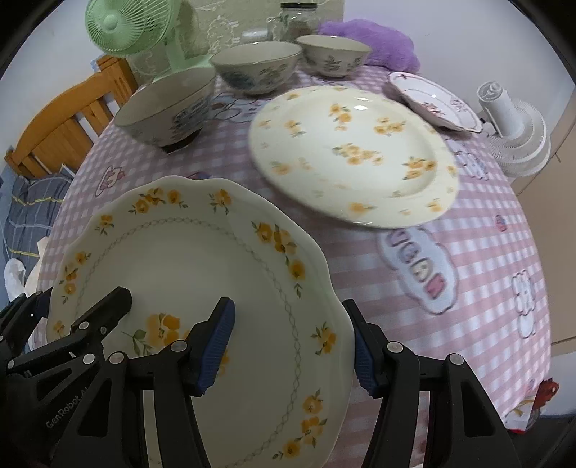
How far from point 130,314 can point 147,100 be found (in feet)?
0.821

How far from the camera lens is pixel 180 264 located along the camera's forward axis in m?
0.132

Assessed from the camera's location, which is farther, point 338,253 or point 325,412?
point 338,253

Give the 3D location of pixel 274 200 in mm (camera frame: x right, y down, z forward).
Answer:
(-10, -39, 184)

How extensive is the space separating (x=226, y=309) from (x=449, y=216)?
21.2 centimetres

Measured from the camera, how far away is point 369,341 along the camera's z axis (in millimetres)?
80

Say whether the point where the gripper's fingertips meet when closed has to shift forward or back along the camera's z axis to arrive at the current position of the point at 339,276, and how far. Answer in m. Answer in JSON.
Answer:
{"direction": "forward", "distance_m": 0.027}

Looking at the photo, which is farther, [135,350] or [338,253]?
[338,253]

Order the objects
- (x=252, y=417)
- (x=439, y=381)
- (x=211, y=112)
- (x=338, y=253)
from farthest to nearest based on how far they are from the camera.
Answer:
(x=211, y=112) > (x=338, y=253) > (x=252, y=417) > (x=439, y=381)

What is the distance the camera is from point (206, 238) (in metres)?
0.132

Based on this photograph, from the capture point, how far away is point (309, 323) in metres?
0.102

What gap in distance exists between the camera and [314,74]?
0.979ft

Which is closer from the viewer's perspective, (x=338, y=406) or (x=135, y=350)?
(x=338, y=406)

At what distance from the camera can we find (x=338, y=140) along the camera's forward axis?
20.7cm

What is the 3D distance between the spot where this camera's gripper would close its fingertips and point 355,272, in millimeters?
59

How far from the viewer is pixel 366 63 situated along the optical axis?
0.329m

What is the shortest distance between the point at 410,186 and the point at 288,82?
0.850ft

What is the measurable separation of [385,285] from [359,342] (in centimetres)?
8.1

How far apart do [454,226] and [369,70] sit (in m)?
0.369

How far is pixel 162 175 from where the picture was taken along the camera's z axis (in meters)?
0.206

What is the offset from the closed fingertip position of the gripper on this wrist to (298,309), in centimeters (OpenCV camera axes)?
(0.5, -0.6, -2.2)

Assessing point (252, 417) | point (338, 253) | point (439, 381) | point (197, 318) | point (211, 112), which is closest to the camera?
point (439, 381)

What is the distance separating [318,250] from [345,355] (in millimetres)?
51

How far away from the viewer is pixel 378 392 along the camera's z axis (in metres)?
0.061

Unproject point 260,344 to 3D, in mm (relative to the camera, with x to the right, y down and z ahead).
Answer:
(-14, 53, 111)

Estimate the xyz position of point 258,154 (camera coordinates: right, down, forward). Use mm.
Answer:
(-22, -72, 163)

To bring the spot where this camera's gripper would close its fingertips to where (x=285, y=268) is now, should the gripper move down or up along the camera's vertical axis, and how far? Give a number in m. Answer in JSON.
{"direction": "up", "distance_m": 0.026}
